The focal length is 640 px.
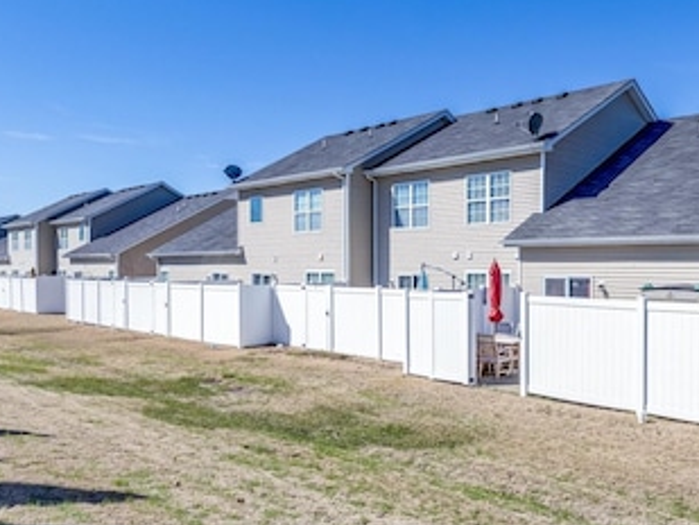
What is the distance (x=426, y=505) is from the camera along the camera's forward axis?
18.4 ft

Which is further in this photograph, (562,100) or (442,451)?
(562,100)

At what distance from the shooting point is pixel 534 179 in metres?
17.0

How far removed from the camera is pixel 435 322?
12.7 meters

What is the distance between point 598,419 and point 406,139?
15.4m

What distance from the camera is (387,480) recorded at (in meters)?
6.44

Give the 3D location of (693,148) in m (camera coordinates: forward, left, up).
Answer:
(15.72, -9.14, 3.08)

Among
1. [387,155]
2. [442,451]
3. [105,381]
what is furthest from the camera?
[387,155]

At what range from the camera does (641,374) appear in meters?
8.44

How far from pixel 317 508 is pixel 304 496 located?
0.35m

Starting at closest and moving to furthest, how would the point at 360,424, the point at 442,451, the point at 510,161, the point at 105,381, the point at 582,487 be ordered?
the point at 582,487 → the point at 442,451 → the point at 360,424 → the point at 105,381 → the point at 510,161

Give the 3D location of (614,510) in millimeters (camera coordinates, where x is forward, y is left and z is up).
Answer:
(5277, -2315, -2182)

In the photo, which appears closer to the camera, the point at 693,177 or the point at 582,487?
the point at 582,487

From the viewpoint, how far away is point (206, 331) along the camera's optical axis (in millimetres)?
20392

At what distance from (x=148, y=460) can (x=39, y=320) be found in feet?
85.0

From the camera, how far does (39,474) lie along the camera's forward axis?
682 cm

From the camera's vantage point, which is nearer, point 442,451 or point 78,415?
point 442,451

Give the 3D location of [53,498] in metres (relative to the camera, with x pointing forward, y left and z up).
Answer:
(6.02, 2.37, -1.97)

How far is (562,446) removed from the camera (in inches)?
294

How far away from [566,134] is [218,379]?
35.1ft

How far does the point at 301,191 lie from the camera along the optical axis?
24.1 m

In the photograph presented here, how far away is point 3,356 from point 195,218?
18.3 m

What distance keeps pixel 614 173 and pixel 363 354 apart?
8427 millimetres
